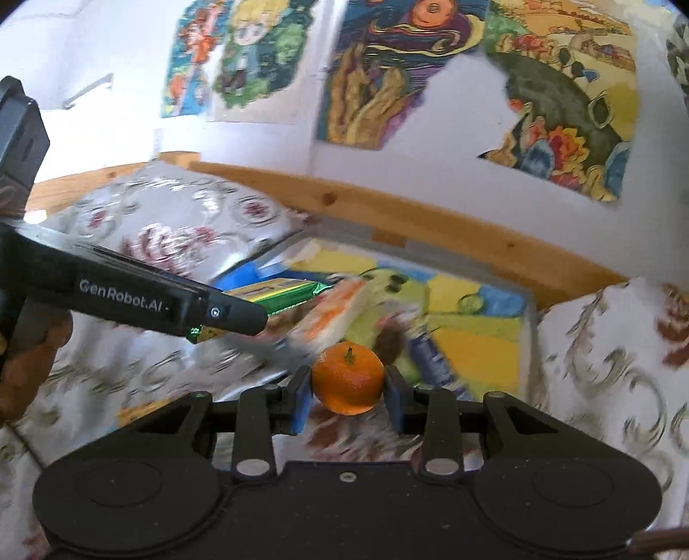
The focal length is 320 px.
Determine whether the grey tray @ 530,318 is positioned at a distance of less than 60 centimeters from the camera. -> Yep
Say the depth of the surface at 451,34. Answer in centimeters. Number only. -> 36.9
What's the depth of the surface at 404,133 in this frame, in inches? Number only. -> 18.6
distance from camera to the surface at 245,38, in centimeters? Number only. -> 51.5
